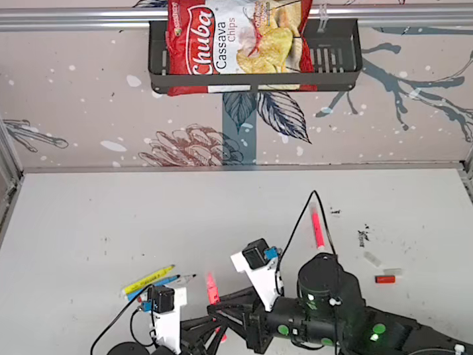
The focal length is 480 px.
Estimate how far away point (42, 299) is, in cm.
98.9
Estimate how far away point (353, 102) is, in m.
1.142
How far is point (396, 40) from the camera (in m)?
1.019
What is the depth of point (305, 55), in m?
0.903
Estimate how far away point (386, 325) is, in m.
0.593
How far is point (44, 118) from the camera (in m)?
1.161
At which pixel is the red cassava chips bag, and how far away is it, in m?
(205, 34), 0.891 m
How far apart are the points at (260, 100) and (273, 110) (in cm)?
4.5
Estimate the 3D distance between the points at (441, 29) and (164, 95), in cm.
58.9
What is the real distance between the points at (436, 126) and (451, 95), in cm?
9.3
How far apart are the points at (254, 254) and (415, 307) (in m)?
0.514
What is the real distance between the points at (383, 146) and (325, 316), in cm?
75.9
